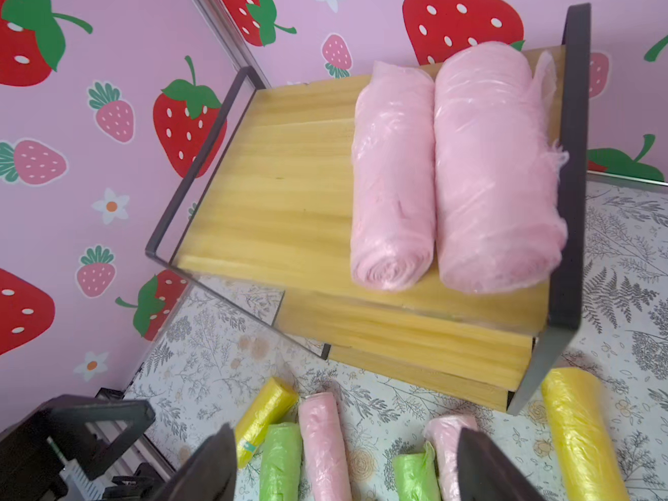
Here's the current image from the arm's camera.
Prompt: In the tool frame, what is the left/right and up/down move toward the pink roll at pixel (x=499, y=222) (inches)?
Response: right: 2.8 / up: 1.3

Prompt: Current distance from fingertips to the yellow plastic roll at pixel (x=570, y=387) (inches)?
Response: 16.7

Prompt: tcp to the pink roll at pixel (x=499, y=222) along the approach axis, how far
[inches]
Response: 3.3

